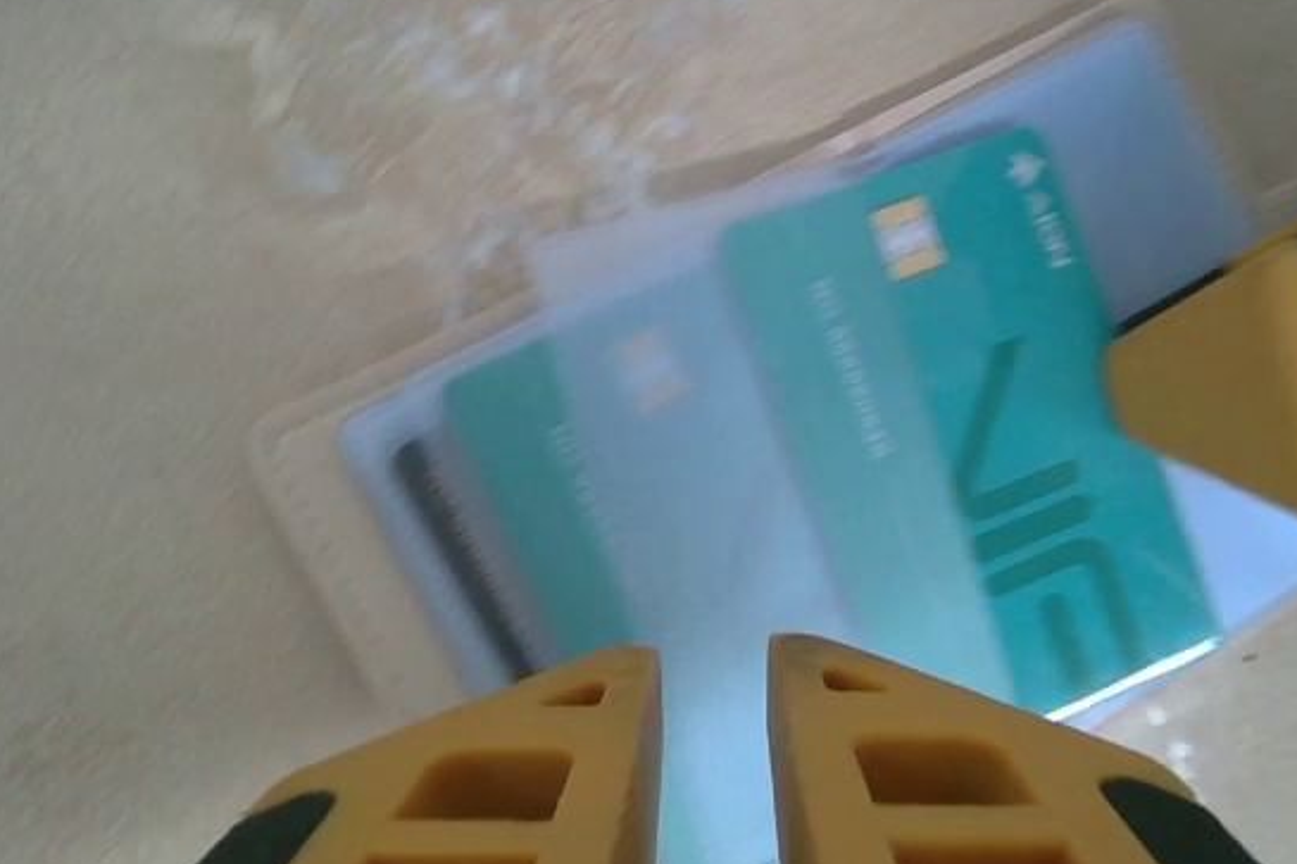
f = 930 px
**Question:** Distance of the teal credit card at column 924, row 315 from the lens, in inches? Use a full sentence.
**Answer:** The range from the camera to the teal credit card at column 924, row 315 is 5.5 in.

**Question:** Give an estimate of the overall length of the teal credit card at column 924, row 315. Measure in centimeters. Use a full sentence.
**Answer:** Measured along its longest side, the teal credit card at column 924, row 315 is about 8.6 cm.

